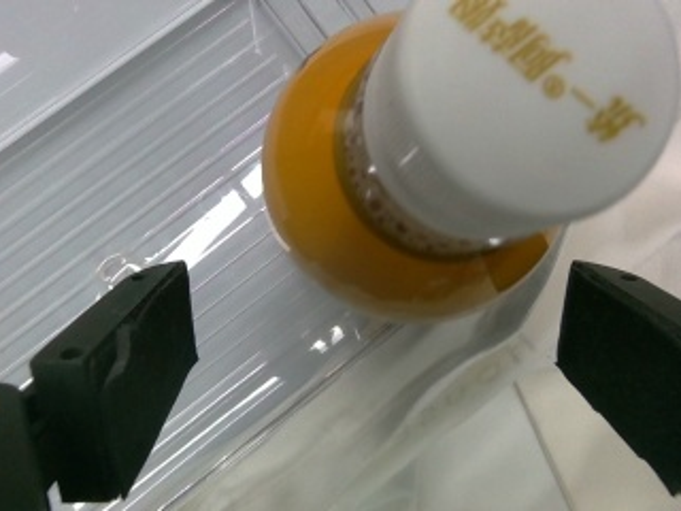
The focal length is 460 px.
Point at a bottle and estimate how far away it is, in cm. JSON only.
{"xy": [471, 120], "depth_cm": 5.8}
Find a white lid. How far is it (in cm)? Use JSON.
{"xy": [522, 92], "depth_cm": 5.7}
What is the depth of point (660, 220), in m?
0.145
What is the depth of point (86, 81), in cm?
20.5
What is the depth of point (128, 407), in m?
0.071
